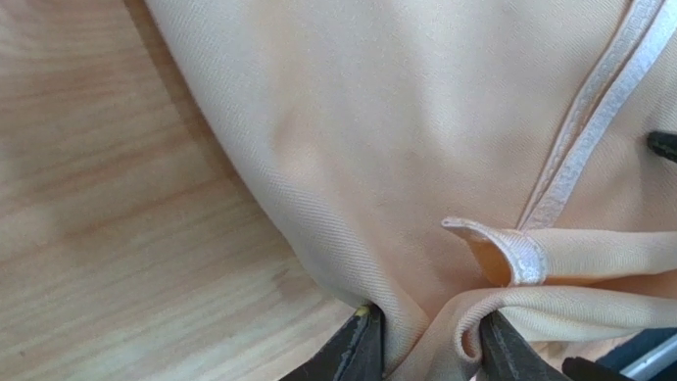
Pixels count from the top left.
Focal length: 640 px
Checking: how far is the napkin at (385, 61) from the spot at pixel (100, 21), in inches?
Close to 2.2 inches.
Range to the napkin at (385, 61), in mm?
Somewhere near 142 millimetres.
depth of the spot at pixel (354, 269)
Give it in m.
That's 0.144 metres.
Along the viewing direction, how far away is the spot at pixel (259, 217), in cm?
Close to 14.6 centimetres.
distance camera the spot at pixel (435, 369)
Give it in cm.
Roughly 15.4 centimetres.
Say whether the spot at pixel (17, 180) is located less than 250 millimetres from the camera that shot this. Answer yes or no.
Yes
